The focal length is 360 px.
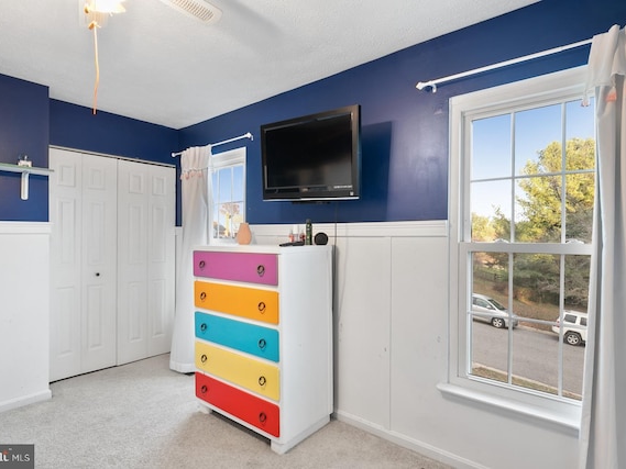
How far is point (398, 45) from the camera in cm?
216

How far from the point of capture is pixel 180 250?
3.42 meters

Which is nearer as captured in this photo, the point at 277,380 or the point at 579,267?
the point at 579,267

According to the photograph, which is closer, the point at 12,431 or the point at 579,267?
the point at 579,267

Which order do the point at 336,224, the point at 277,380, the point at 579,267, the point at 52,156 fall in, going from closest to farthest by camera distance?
1. the point at 579,267
2. the point at 277,380
3. the point at 336,224
4. the point at 52,156

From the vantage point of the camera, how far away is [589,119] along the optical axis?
67.4 inches

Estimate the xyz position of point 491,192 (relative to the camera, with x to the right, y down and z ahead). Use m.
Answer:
(0.97, -0.23, 1.98)

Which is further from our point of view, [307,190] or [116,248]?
[116,248]

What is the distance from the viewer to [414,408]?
2132mm

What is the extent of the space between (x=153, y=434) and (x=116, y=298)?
1.59 m

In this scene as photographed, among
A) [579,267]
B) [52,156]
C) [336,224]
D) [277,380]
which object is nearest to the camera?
[579,267]

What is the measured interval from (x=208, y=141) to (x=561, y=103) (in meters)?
2.86

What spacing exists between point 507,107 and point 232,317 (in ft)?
6.53

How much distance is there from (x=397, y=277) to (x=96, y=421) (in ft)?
7.15

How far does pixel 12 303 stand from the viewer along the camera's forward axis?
2.58 meters

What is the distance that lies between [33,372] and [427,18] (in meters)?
3.51

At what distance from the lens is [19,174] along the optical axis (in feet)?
8.63

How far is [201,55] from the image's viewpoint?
2.27 m

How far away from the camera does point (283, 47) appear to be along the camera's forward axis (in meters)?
2.18

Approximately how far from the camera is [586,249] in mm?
1660

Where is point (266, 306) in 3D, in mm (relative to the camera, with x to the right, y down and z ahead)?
(-270, 424, 2113)

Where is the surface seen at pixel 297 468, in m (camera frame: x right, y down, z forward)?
(-0.08, 1.25, 1.94)

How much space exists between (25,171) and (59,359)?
1.59 metres
